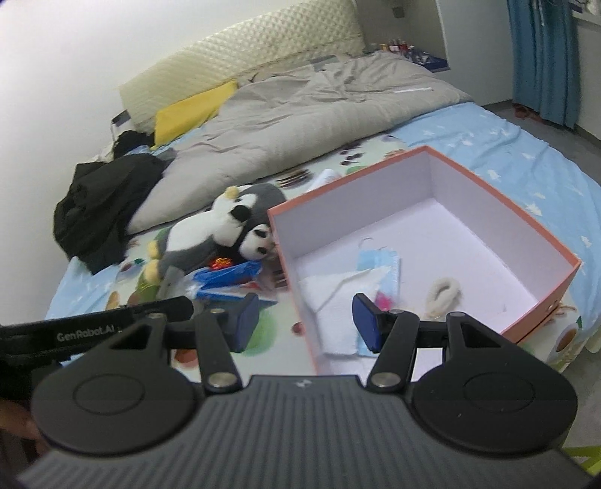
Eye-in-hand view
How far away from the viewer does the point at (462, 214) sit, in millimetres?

427

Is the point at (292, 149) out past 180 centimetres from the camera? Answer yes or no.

no

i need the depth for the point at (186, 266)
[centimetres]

47.6

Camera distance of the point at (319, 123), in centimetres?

73.6

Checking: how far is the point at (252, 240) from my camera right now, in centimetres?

46.0

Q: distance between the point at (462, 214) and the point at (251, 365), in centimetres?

42.5

